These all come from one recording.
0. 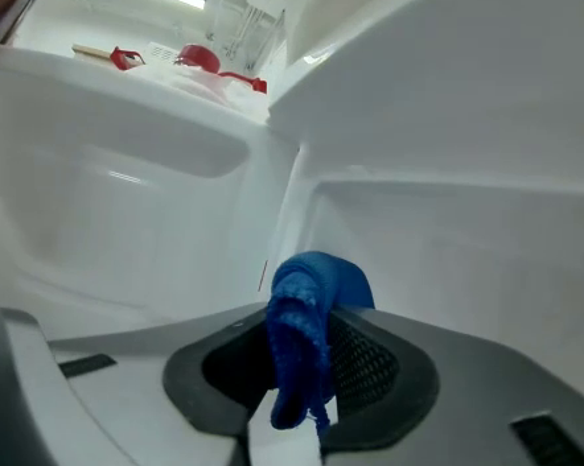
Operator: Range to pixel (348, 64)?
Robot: about 54 mm
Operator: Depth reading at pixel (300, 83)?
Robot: about 73 mm
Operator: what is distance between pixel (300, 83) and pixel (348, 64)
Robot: about 25 mm
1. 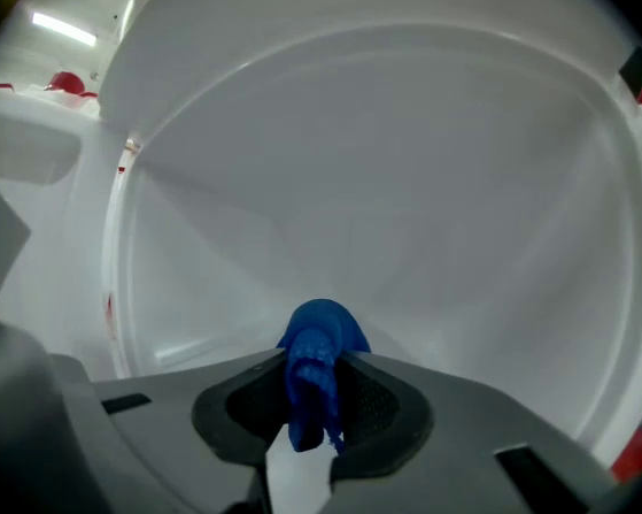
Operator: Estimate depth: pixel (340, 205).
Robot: about 185 mm
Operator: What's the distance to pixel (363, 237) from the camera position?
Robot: about 177 mm
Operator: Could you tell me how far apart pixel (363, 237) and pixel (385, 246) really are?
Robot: about 24 mm
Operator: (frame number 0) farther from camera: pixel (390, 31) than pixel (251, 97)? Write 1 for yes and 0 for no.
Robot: 0
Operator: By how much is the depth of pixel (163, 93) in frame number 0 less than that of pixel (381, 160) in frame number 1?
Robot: 79 mm
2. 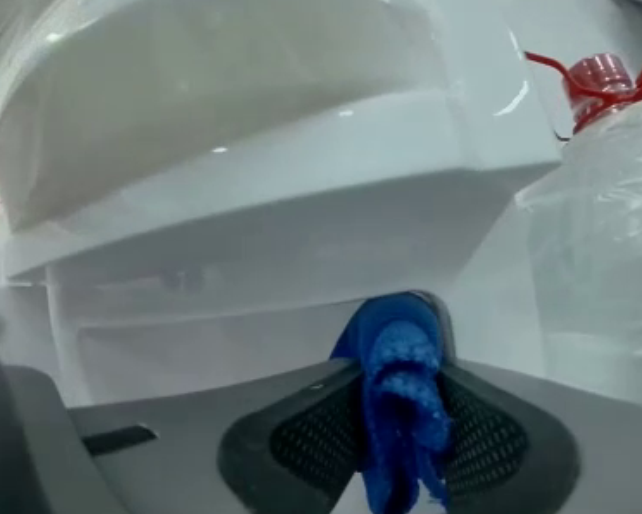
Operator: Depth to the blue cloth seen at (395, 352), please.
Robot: about 89 mm
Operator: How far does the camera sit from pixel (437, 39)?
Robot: about 58 mm
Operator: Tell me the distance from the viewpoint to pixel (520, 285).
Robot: about 91 mm
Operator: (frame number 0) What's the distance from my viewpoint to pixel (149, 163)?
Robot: about 121 mm
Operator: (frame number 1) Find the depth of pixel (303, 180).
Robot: about 188 mm
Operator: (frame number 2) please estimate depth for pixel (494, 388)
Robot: about 66 mm
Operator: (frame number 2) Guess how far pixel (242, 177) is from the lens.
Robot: about 70 mm
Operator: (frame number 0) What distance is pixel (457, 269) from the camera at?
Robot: about 160 mm
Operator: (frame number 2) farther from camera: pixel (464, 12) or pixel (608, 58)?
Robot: pixel (608, 58)
